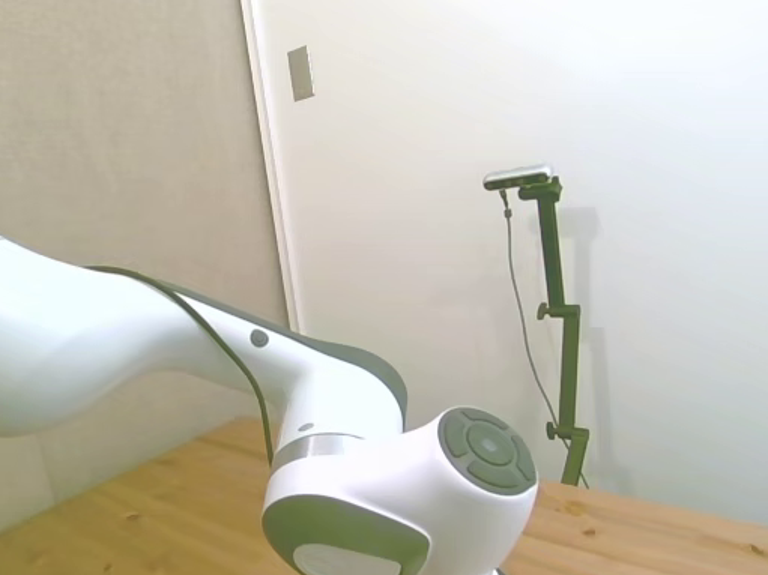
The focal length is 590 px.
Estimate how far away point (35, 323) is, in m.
0.31
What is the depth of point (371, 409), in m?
0.42
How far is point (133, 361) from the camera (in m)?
0.37
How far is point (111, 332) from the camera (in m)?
0.34
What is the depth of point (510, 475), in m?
0.35
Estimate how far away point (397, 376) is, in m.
0.47
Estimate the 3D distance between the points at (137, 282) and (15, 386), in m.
0.11
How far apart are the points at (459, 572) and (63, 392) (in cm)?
27.1
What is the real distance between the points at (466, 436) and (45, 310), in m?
0.25
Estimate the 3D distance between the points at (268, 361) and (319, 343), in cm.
4.6
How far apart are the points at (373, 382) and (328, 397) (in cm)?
4.0
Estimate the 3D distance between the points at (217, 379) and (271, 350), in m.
0.05
